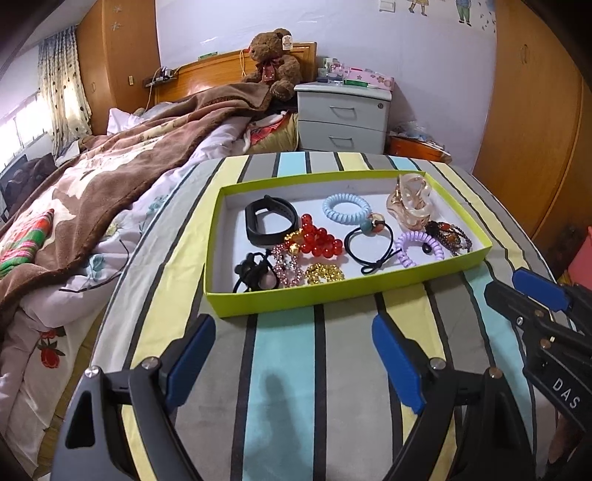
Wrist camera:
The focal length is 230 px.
### Work out how far the spot at column 379, row 350 is from the camera's viewpoint. Use a full sentence.
From the viewpoint of this photo, the spot at column 379, row 350 is 10.0 cm away.

### How far into the scene is the spot at column 404, row 315, counting from the camera? Use a full sentence.
Looking through the camera, the spot at column 404, row 315 is about 16.6 cm away.

### Estimate the real-world distance between the spot at column 404, row 315 and the spot at column 221, row 367. Use a full sentence.
The distance of the spot at column 404, row 315 from the spot at column 221, row 367 is about 14.8 cm.

### At what distance from the camera does the spot at column 244, row 425 appear? Use a full sentence.
The depth of the spot at column 244, row 425 is 11.5 cm.

### What's the distance from my viewpoint to the spot at column 221, row 367? Use a full sentence.
Along the camera's viewing axis, the spot at column 221, row 367 is 14.4 cm out.

